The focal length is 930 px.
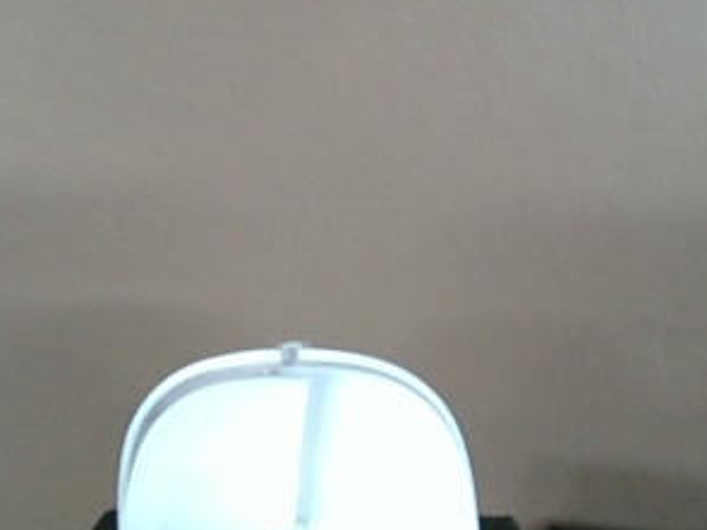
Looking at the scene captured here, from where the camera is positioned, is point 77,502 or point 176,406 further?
point 77,502

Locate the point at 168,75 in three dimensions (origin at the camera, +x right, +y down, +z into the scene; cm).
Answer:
(-4.9, -5.1, 24.9)

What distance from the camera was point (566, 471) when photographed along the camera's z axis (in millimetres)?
269

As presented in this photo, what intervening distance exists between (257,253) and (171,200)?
0.090ft

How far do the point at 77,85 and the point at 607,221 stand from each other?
150mm

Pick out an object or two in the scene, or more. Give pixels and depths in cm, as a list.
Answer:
- white mouse (291, 461): 13.4 cm

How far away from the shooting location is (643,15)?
25.2cm

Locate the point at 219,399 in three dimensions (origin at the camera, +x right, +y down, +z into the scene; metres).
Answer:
(-0.019, 0.019, 0.135)

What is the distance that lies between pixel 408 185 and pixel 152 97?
0.07 m

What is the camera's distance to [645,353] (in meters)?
0.27

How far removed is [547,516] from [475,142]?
0.11 m

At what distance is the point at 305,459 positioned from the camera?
0.13 metres

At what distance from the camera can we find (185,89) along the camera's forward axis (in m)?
0.25

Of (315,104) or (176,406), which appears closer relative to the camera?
(176,406)

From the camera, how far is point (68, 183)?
25.2cm

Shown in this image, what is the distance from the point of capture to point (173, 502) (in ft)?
0.44

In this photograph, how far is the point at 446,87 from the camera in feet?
0.83
